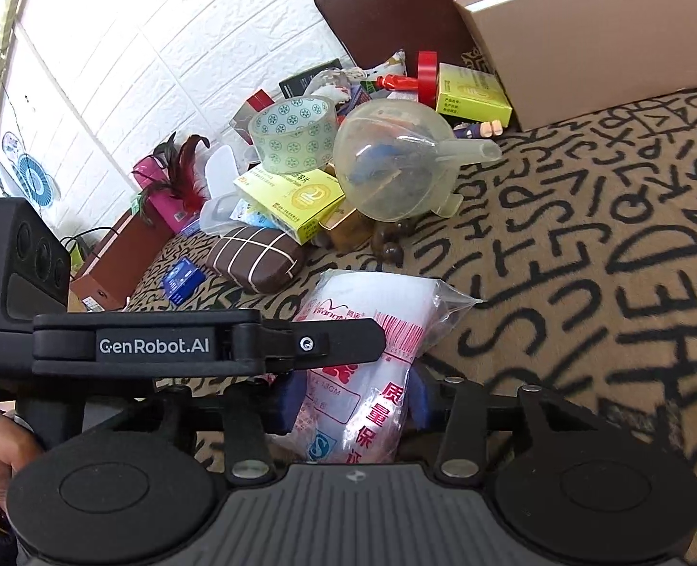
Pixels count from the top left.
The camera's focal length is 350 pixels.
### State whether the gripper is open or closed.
The gripper is partly open, with its jaws closed around a plastic-wrapped package.

### depth of the spot at (534,256)
Answer in mm.
179

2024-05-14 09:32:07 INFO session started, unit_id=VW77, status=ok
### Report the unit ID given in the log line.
The unit ID is VW77.

### How far away does the spot at (550,176) sit from the point where this was shot in mm?
216

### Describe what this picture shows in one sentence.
A black gripper holds a clear plastic package with red printing over a brown surface patterned with black letters, with a pile of assorted items behind it near a white brick wall.

### What's the camera's distance to the spot at (60,231) in mm?
1018

### Please report the distance between the lens and the white brick wall at (107,66). Answer in mm.
557

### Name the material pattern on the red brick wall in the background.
The brick-patterned wall is white, not red.

